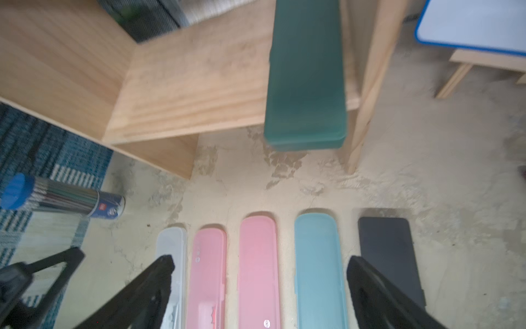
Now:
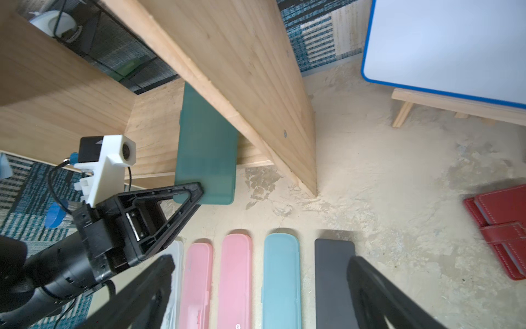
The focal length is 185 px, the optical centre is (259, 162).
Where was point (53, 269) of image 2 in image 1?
moved
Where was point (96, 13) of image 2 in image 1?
out of view
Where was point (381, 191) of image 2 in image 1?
[429, 165]
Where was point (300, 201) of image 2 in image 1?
[334, 178]
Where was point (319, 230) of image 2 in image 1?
[359, 209]
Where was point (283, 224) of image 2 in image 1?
[315, 203]
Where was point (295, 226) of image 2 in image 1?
[329, 205]
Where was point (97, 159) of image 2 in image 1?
moved
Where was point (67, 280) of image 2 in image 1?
moved
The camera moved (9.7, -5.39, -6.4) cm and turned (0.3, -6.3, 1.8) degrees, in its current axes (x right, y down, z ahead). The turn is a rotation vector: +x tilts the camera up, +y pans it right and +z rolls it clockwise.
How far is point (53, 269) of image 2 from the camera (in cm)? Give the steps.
In image 1: it moved, so can't triangulate
Depth by eye ~ 18.0 cm
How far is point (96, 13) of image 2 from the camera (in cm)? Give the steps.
In image 1: out of view, so can't triangulate
Depth by eye ~ 41.2 cm
